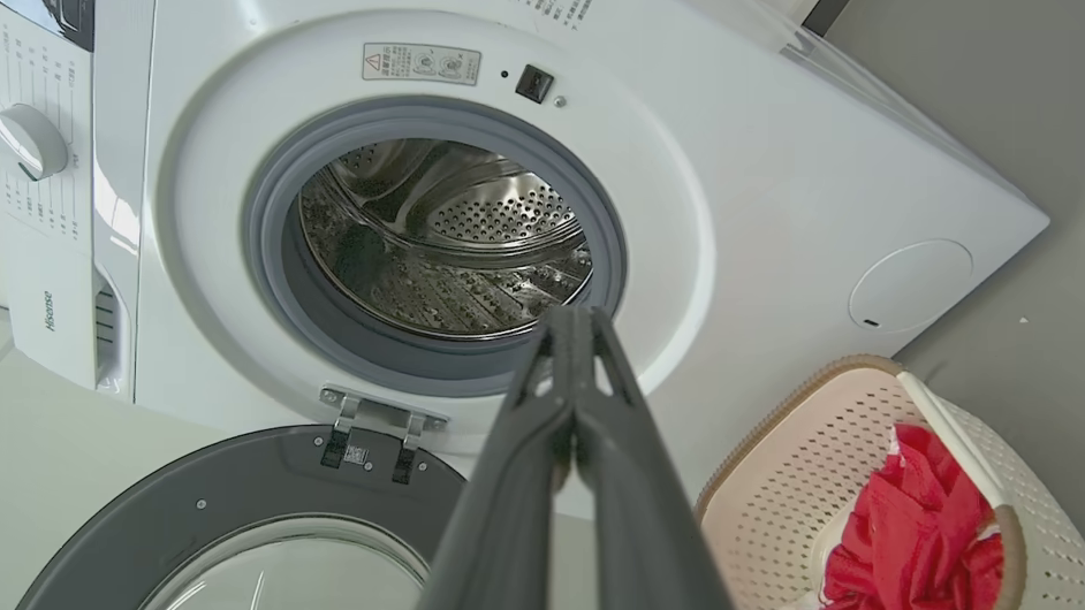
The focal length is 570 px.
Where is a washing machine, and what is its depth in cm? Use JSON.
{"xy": [397, 116], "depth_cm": 42.3}
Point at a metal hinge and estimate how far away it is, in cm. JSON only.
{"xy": [366, 413], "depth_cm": 63.3}
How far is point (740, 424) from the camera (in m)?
0.649
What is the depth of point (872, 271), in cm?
50.9
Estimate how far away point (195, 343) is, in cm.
55.2
